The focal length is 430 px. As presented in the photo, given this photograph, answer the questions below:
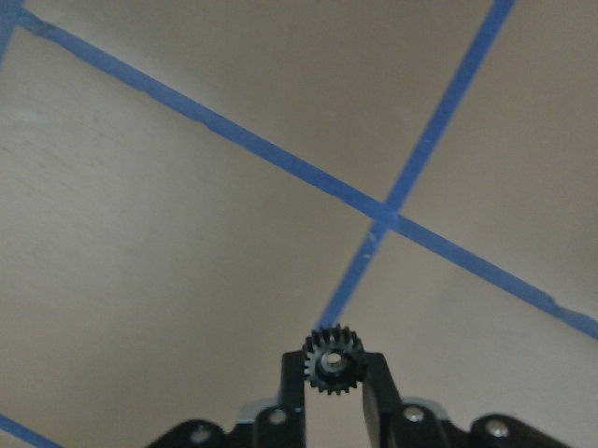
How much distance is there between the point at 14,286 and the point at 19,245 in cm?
2.7

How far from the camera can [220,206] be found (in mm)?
254

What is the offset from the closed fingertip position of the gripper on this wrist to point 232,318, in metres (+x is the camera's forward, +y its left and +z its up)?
(0.105, 0.054, 0.000)

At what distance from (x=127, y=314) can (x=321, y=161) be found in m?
0.152

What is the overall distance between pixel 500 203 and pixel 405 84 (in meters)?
0.085

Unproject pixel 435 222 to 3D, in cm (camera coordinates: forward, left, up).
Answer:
(24.8, -7.7, 0.1)

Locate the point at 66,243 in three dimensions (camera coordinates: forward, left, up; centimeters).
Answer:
(26.4, 14.3, -1.2)

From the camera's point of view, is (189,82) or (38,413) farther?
(38,413)

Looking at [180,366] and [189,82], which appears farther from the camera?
[180,366]

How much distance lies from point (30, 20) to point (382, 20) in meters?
0.197

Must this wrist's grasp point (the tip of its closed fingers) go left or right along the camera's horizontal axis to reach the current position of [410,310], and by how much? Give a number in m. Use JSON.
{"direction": "right", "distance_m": 0.053}

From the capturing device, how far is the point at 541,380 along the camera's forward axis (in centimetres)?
25.8

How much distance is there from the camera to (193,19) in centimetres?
23.8

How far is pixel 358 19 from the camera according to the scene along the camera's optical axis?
233mm

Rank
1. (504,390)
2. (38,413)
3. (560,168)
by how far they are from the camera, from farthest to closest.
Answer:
(38,413)
(504,390)
(560,168)

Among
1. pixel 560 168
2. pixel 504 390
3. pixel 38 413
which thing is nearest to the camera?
pixel 560 168

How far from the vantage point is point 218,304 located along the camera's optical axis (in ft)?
0.867

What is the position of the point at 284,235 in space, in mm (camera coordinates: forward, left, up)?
(255, 10, -7)

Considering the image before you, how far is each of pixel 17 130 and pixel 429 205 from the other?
244 mm

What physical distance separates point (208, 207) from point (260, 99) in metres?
0.069

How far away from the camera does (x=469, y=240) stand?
248 millimetres

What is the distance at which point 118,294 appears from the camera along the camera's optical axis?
0.268 m

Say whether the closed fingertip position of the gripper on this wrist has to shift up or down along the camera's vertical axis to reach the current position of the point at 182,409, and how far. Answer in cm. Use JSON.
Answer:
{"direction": "down", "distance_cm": 6.1}

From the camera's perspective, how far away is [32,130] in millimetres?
254

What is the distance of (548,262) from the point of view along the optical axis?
24.7 cm

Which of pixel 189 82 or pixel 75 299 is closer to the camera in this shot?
pixel 189 82

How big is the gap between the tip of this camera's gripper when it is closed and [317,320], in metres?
0.102
